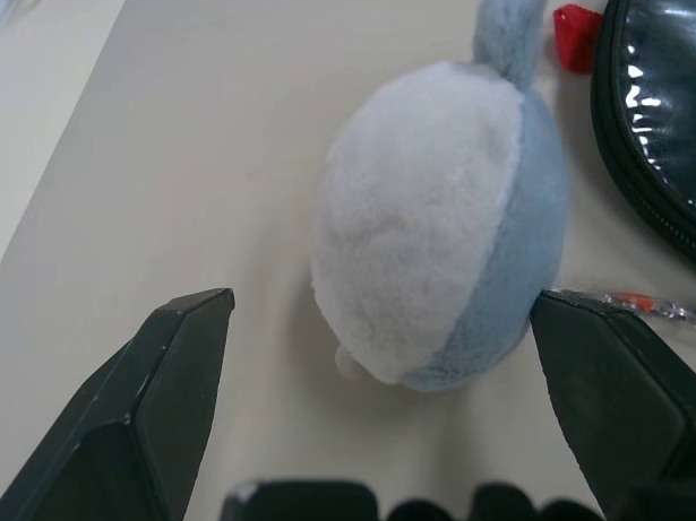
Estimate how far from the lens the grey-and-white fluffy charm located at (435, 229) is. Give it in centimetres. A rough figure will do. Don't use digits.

Nine centimetres.

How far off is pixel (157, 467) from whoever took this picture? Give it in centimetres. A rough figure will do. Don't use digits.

Six centimetres.

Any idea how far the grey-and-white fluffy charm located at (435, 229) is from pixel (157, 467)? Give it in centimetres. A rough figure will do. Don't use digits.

Six centimetres.

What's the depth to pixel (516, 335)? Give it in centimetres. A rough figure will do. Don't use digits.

Ten centimetres.

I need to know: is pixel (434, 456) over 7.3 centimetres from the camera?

Yep.

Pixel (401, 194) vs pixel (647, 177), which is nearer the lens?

Pixel (401, 194).

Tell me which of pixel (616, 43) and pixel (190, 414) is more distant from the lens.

Pixel (616, 43).

